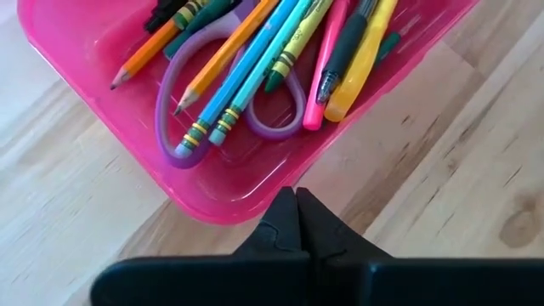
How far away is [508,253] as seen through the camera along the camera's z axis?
0.153m

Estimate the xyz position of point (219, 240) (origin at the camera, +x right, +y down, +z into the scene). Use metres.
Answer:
(-0.028, 0.045, 0.143)

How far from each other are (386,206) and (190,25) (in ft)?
0.468

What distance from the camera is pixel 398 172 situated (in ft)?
0.510

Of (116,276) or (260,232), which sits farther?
(260,232)

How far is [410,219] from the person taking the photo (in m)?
0.152

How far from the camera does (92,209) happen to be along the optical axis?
5.53 inches

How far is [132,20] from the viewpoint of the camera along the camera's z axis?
0.152m

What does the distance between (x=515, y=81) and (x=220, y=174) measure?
0.618 feet

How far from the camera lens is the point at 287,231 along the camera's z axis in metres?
0.070

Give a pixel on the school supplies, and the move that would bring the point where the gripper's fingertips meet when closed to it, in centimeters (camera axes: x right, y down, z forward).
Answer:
(256, 68), offset (-1.9, -6.2, 2.6)

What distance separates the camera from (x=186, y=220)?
143 mm

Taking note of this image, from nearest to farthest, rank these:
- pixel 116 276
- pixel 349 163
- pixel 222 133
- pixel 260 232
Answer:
pixel 116 276, pixel 260 232, pixel 222 133, pixel 349 163

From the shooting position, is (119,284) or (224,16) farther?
(224,16)

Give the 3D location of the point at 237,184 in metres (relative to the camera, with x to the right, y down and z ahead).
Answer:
(-0.019, 0.016, 0.146)

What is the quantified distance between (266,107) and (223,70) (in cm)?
3.0

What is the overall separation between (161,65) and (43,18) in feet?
0.217

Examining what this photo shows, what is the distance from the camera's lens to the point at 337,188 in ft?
0.497
